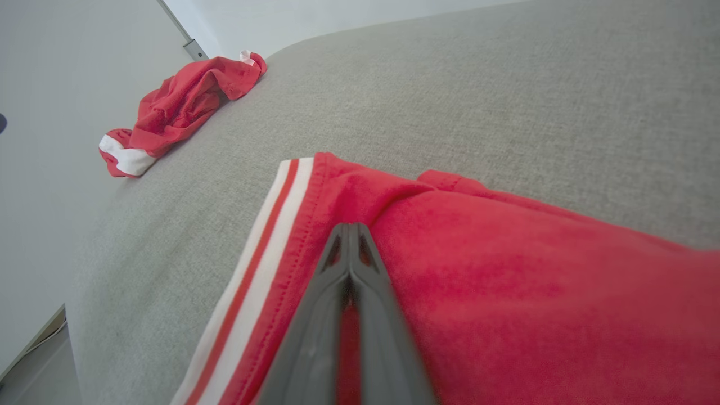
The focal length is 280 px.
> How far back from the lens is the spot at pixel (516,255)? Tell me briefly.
3 inches, roughly.
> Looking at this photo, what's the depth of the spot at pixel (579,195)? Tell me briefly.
Approximately 4 inches.
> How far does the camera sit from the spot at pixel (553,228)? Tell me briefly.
Somewhere near 3 inches.
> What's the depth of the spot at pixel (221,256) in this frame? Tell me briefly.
Looks like 6 inches.
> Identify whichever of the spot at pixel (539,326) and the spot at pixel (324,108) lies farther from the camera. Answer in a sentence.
I think the spot at pixel (324,108).
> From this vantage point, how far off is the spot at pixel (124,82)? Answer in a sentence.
The spot at pixel (124,82) sits about 28 inches away.
